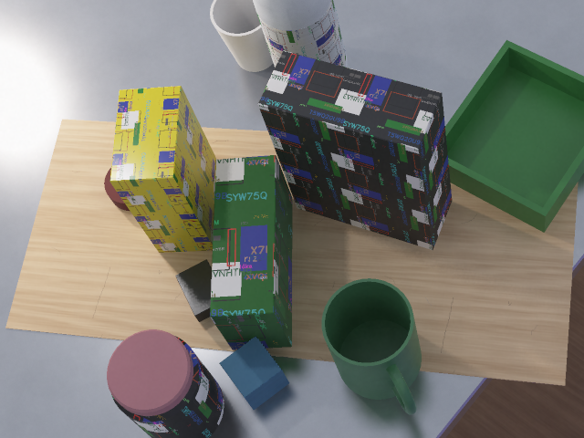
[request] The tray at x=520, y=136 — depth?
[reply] 1.17 m
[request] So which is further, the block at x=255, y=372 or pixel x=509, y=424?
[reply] pixel x=509, y=424
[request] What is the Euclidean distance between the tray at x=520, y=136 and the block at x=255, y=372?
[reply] 0.37 m
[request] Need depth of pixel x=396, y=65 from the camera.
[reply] 1.23 m
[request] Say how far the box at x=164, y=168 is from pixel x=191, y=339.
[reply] 0.20 m
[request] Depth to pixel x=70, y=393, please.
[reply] 1.13 m
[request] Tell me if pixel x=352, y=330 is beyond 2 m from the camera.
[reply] no
